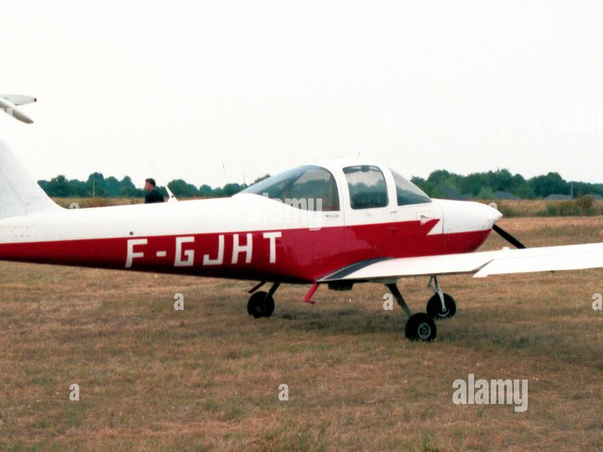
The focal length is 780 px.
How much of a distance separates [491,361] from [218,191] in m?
18.3

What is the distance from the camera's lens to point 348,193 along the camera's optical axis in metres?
9.86

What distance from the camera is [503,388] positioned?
6.98 metres

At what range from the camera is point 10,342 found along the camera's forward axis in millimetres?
9147

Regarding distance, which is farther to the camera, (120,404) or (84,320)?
(84,320)

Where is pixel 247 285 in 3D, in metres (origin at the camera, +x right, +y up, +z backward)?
(-1.02, -1.12, -14.82)

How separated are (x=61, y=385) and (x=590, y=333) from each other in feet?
20.6

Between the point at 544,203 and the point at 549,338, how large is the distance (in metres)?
44.2

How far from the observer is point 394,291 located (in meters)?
9.62

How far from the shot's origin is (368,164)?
10.1 metres

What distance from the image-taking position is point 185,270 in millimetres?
9080

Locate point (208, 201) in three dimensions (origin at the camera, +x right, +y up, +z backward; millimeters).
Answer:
(-1119, 294, -9441)

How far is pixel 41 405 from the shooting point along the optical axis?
6.42 metres

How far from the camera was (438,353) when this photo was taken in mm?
8535

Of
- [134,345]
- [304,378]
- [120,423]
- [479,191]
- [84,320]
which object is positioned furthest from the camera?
[479,191]

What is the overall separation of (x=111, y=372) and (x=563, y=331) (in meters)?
5.58

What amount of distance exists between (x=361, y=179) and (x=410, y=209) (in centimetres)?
84

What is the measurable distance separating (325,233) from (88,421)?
4482 millimetres

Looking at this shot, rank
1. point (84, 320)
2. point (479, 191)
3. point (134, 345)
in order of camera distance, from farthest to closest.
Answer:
1. point (479, 191)
2. point (84, 320)
3. point (134, 345)

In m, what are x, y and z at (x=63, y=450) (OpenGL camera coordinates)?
(-1.61, -1.52, -5.22)

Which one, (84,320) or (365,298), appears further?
(365,298)

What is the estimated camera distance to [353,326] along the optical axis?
10.3m

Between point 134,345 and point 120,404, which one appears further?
point 134,345
